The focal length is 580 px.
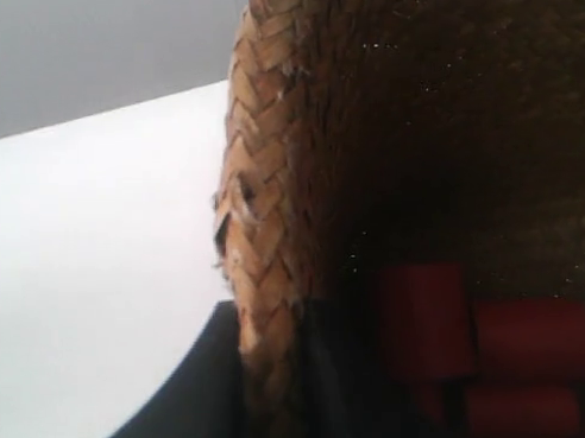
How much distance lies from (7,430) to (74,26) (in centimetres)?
62.3

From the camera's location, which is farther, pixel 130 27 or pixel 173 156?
pixel 130 27

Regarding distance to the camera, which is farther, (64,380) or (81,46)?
(81,46)

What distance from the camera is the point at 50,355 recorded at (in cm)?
37.8

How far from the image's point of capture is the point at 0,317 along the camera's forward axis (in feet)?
1.282

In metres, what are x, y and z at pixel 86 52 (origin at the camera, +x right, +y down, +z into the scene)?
(-0.308, -0.249, 0.854)

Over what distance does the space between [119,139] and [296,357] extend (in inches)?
15.83

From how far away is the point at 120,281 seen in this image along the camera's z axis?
1.320 ft

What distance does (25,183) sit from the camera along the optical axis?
1.451 feet

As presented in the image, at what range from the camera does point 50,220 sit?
1.400 feet

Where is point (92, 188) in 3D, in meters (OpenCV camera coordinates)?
(-0.153, -0.024, 0.440)

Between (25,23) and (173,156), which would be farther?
(25,23)

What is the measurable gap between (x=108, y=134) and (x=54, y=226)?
0.287ft

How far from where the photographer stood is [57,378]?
1.217 ft

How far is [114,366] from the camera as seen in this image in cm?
37.5

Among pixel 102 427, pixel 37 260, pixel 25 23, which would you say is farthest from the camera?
pixel 25 23

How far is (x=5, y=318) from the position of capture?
1.281 ft

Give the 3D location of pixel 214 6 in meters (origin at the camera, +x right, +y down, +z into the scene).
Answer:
(-0.117, -0.321, 0.866)

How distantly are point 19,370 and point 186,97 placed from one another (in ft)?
0.787

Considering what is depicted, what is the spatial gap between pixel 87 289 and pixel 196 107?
170 millimetres

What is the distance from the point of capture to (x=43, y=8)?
769mm

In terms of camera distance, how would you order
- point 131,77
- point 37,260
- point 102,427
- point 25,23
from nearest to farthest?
point 102,427, point 37,260, point 25,23, point 131,77
